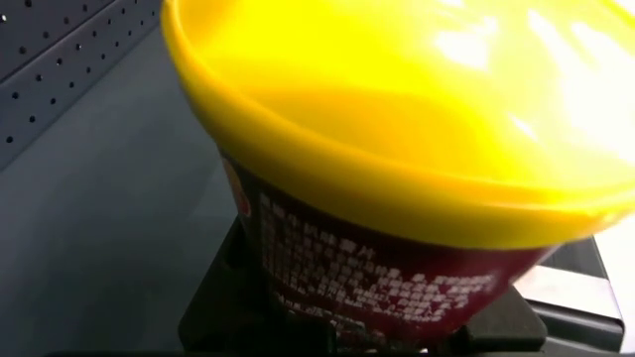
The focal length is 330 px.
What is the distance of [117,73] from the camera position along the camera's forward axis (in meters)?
0.338

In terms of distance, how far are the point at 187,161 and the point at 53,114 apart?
0.137m

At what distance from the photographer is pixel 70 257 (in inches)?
8.51

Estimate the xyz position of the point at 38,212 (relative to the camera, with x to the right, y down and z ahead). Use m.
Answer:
(-0.199, 0.018, 0.232)

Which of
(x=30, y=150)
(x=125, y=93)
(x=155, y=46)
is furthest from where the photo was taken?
(x=155, y=46)

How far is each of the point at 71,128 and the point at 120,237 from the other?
130 mm

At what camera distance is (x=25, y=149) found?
10.58 inches

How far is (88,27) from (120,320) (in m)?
0.278

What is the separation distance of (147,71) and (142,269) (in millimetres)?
229

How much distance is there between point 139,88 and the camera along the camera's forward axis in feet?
1.073

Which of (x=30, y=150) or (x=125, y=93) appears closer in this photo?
(x=30, y=150)

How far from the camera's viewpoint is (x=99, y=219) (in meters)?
0.234

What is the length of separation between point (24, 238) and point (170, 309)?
115 millimetres

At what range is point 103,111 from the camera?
0.994 ft

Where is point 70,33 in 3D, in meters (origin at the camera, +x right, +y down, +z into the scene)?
(-0.223, -0.140, 0.293)

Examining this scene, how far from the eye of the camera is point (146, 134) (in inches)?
11.40

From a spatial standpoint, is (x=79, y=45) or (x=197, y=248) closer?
(x=197, y=248)

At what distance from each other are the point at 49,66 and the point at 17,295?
19.3 cm

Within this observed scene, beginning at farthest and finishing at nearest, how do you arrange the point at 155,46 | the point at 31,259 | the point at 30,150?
the point at 155,46 → the point at 30,150 → the point at 31,259

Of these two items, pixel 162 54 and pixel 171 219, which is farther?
pixel 162 54

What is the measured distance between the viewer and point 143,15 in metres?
0.384

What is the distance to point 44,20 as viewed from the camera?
266 mm

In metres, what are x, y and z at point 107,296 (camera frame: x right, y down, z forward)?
(-0.132, 0.068, 0.204)
